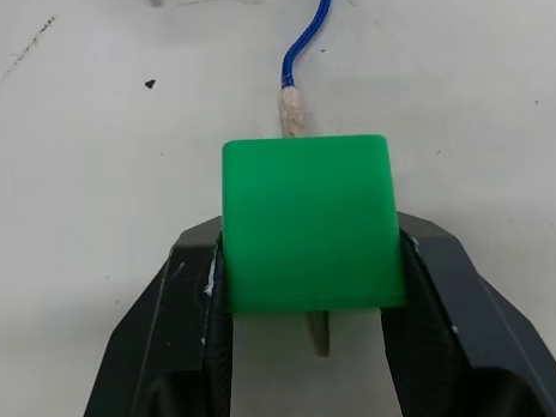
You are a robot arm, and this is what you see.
Question: What's the camera's distance to the green block at [309, 224]?
Answer: 76 millimetres.

Question: Say whether the spot at pixel [163, 162] sits closer to the lens than the spot at pixel [344, 156] does.
Answer: No.

Question: Can you tell how far the spot at pixel [38, 149] is from the camera?
Answer: 104 millimetres.

Question: How far back from the lens is the spot at pixel [535, 237]?
Answer: 101 millimetres.

Question: depth from camera for the spot at pixel [350, 73]
Answer: 110 millimetres.

